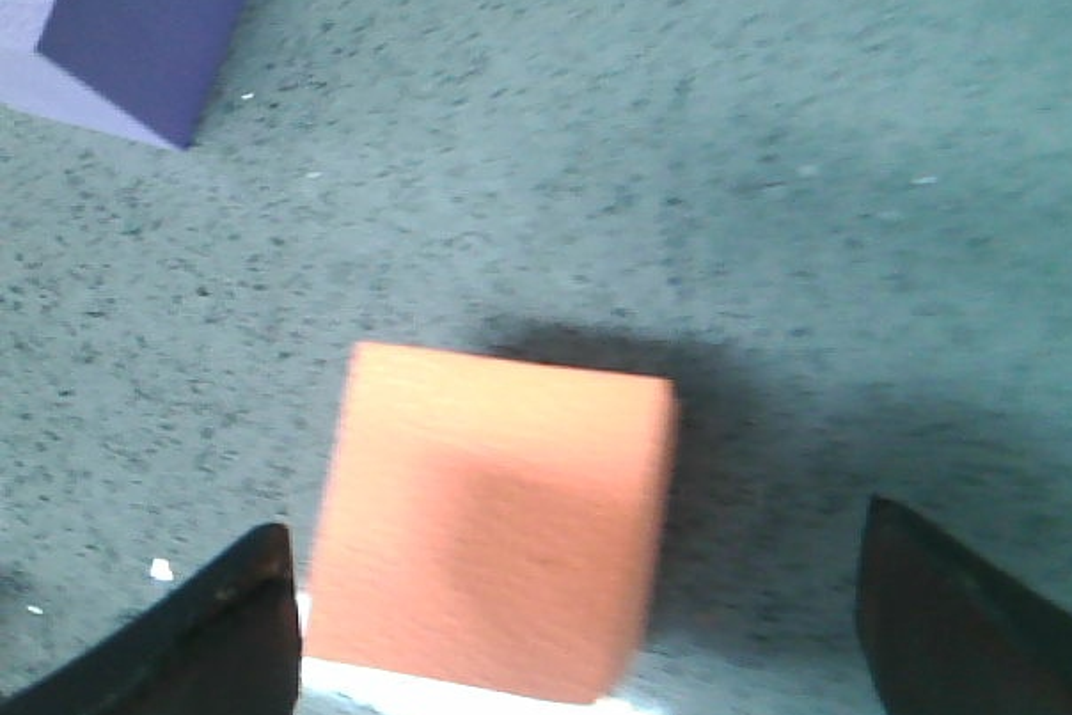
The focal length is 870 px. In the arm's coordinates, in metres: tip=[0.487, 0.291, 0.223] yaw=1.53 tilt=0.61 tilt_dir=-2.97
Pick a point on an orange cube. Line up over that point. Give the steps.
Orange cube: pixel (494, 501)
Going straight down, the gripper lands at: (615, 571)
Gap right in the image ≈ -0.022 m
Gap up in the image ≈ 0.012 m
Image right, in the arm's axes = (cos(yaw), sin(yaw)) = (cos(1.53), sin(1.53)) = (0.041, 0.999)
Image up, in the arm's axes = (-sin(yaw), cos(yaw)) = (-0.999, 0.041)
Move = gap right × image right + gap up × image up = -0.022 × (0.041, 0.999) + 0.012 × (-0.999, 0.041) = (-0.013, -0.021) m
Target = tip + move = (0.487, 0.291) + (-0.013, -0.021) = (0.474, 0.270) m
Distance to move = √((-0.013)² + (-0.021)²) = 0.025 m
Lined up before moving (within 0.02 m)? 0.025 ≥ 0.02, so no
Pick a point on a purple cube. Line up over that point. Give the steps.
Purple cube: pixel (116, 20)
Going straight down, the gripper lands at: (615, 571)
Gap right in the image ≈ -0.114 m
Gap up in the image ≈ 0.125 m
Image right, in the arm's axes = (cos(yaw), sin(yaw)) = (cos(1.53), sin(1.53)) = (0.041, 0.999)
Image up, in the arm's axes = (-sin(yaw), cos(yaw)) = (-0.999, 0.041)
Move = gap right × image right + gap up × image up = -0.114 × (0.041, 0.999) + 0.125 × (-0.999, 0.041) = (-0.130, -0.109) m
Target = tip + move = (0.487, 0.291) + (-0.130, -0.109) = (0.357, 0.182) m
Distance to move = √((-0.130)² + (-0.109)²) = 0.170 m
Lined up before moving (within 0.02 m)? 0.170 ≥ 0.02, so no
